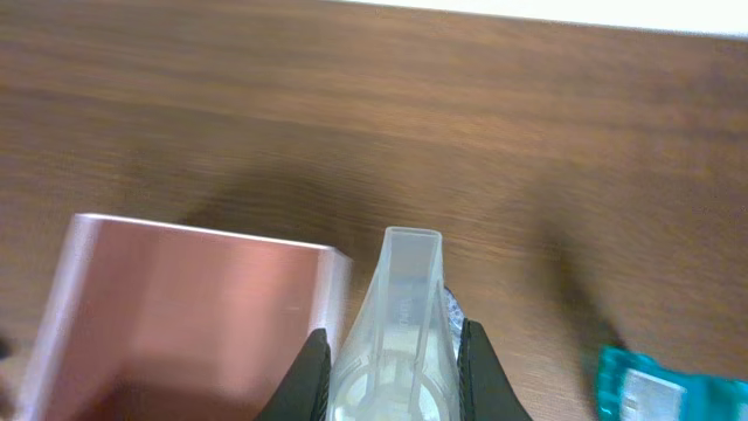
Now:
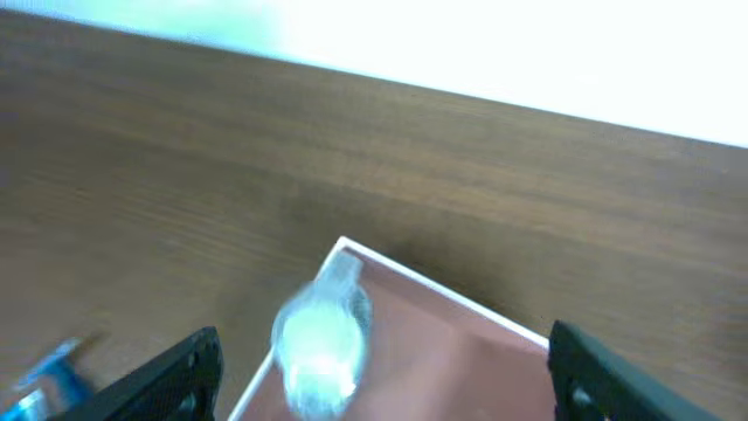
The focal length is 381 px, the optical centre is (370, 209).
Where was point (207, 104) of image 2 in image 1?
[45, 37]
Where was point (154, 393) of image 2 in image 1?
on the gripper
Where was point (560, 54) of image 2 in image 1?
out of view
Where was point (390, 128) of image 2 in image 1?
[220, 41]
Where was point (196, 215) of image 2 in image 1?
[45, 149]
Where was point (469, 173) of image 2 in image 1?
[292, 80]
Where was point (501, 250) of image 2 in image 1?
[315, 152]
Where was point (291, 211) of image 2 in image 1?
[128, 135]
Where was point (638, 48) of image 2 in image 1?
out of view
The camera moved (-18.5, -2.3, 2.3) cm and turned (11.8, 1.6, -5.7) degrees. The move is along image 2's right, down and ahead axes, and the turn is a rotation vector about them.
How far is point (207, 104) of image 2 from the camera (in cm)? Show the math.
In image 1: (45, 37)
Lens distortion: small
Without the rotation = (45, 37) rotated by (-11.8, -1.6, 5.7) degrees = (66, 92)
Shift in x = 66 − 207 = -141 px
Pixels from centre = 66 − 370 = -304 px
Depth = (focal length × move right − pixels from centre × move ahead) ÷ shift = (381 × (-18.5) − (-304) × 2.3) ÷ (-141) = (-7048.5 − (-699.2)) ÷ (-141) = -6349.3 ÷ (-141) = 45.0 cm
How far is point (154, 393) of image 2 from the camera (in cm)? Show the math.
In image 1: it moves with the camera, so can't triangulate
Depth ≈ 7.0 cm
